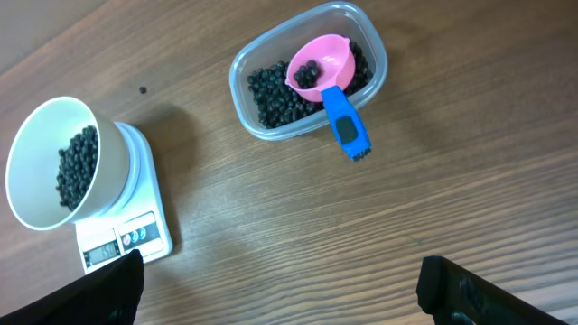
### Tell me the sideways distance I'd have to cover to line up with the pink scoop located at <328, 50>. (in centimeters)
4.6 centimeters to the right or so.

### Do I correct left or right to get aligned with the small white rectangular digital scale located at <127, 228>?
The small white rectangular digital scale located at <127, 228>? left.

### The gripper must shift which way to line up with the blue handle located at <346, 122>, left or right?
From what I can see, right.

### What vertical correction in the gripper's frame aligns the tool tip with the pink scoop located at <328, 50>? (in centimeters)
The up/down offset of the pink scoop located at <328, 50> from the tool axis, in gripper coordinates, is 4.9 centimeters up.

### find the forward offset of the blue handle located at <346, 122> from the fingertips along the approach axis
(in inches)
Approximately 6.9 inches.

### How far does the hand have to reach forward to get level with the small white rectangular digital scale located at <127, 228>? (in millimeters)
Roughly 257 millimeters ahead of the tips.

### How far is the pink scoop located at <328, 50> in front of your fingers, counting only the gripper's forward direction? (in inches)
11.1 inches along the approach axis.

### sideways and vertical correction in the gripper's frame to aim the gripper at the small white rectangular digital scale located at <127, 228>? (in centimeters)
To center the small white rectangular digital scale located at <127, 228> on the tool axis, the gripper moves 22.2 centimeters to the left and 18.2 centimeters down.

